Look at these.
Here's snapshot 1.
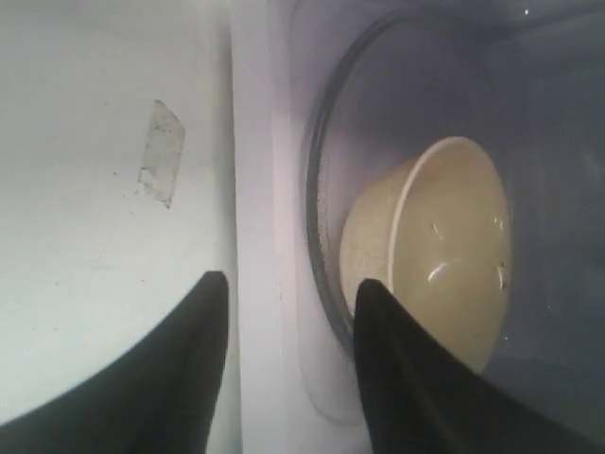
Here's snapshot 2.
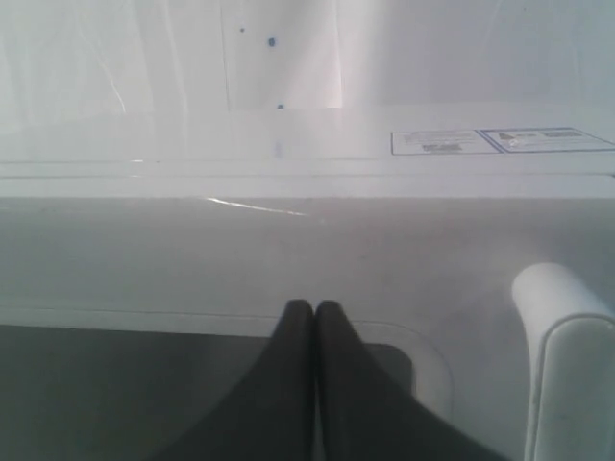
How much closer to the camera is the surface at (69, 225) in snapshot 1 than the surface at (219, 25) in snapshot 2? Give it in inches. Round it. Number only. 15
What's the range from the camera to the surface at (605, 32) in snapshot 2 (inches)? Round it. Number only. 20
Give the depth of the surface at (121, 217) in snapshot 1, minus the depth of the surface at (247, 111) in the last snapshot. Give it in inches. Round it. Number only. -15
